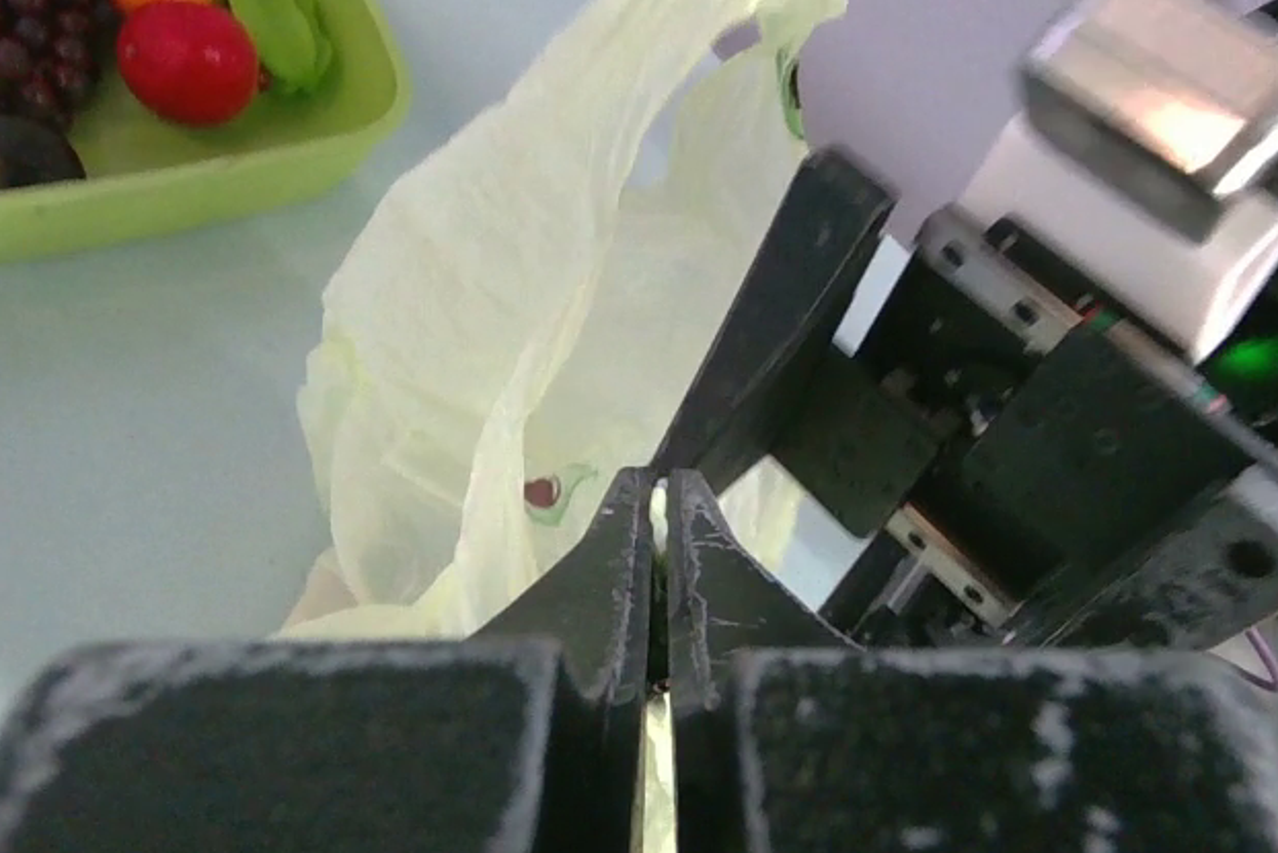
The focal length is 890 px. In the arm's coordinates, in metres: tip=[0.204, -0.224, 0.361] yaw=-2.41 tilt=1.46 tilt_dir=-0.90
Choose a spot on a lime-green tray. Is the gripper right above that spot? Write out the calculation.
Lime-green tray: pixel (175, 177)
Where the gripper would land: (361, 783)
Gap right in the image ~ -0.151 m
Gap up in the image ~ 0.265 m
Image right, in the arm's axes = (cos(yaw), sin(yaw)) = (cos(-2.41), sin(-2.41)) = (-0.744, -0.668)
Image up, in the arm's axes = (-sin(yaw), cos(yaw)) = (0.668, -0.744)
Move = gap right * image right + gap up * image up = -0.151 * (-0.744, -0.668) + 0.265 * (0.668, -0.744) = (0.289, -0.096) m
Goal = tip + move = (0.204, -0.224) + (0.289, -0.096) = (0.493, -0.320) m
Distance to move = sqrt(0.289**2 + (-0.096)**2) = 0.305 m
Lined up (within 0.02 m)? 0.305 >= 0.02, so no
